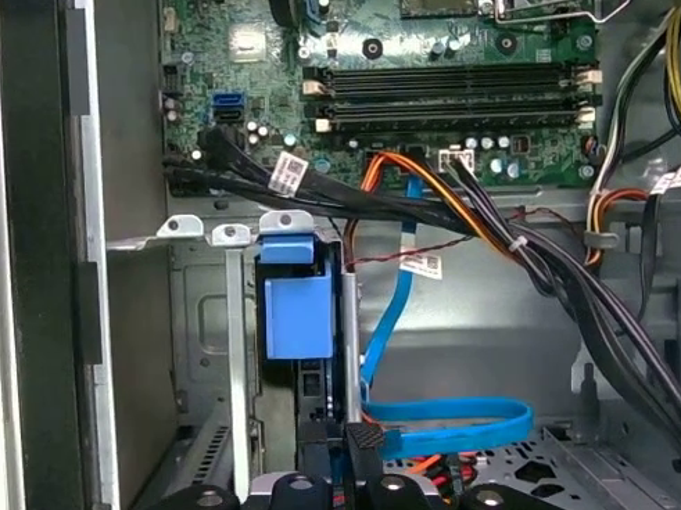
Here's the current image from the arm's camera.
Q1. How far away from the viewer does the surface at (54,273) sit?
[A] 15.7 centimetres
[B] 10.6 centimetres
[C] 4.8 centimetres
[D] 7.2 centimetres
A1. [A]

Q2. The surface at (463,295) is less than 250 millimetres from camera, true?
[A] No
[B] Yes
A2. [A]

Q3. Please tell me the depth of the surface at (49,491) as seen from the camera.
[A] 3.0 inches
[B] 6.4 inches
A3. [B]

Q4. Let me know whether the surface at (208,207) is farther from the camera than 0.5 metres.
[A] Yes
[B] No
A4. [B]

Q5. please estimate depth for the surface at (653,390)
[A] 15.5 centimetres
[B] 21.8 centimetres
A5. [B]

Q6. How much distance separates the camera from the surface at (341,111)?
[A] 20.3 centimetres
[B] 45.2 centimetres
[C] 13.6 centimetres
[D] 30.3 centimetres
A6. [D]

